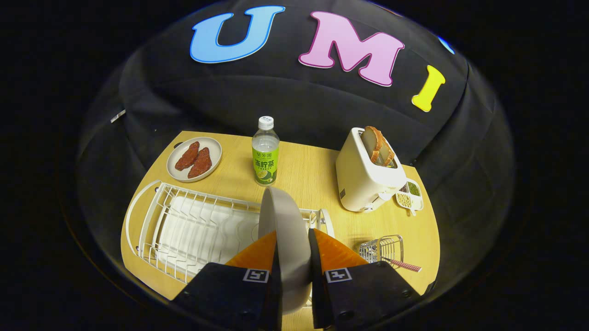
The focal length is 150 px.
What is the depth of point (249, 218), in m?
0.329
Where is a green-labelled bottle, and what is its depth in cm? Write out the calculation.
Pixel: (265, 151)
Opposite edges: (251, 151), (278, 151)
Span in pixels = 278 - 251 = 27 px
True span ≈ 5.9 cm
Distance = focal length * true span / span in pixels = 150 * 5.9 / 27 = 32.8 cm
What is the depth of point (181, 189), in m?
0.280
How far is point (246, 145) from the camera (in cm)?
52.0
